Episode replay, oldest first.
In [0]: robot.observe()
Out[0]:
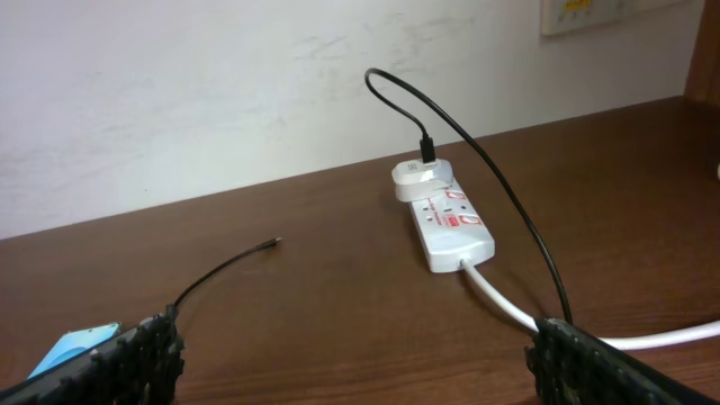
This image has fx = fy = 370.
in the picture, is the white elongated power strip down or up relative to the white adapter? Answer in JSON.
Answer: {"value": "down"}
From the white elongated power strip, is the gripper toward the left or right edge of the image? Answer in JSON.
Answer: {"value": "left"}
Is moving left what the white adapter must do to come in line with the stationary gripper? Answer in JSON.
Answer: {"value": true}
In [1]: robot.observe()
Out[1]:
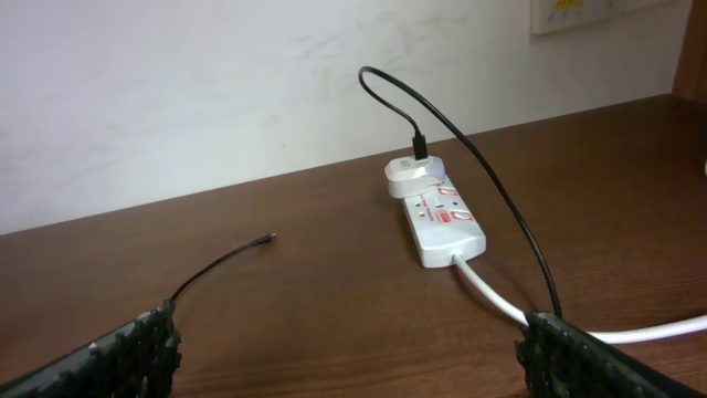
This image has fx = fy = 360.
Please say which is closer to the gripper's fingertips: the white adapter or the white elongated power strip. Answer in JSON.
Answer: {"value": "white elongated power strip"}
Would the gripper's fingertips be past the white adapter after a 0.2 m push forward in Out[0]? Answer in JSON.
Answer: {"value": false}
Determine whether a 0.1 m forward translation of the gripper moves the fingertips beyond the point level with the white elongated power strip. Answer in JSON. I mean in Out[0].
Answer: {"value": false}
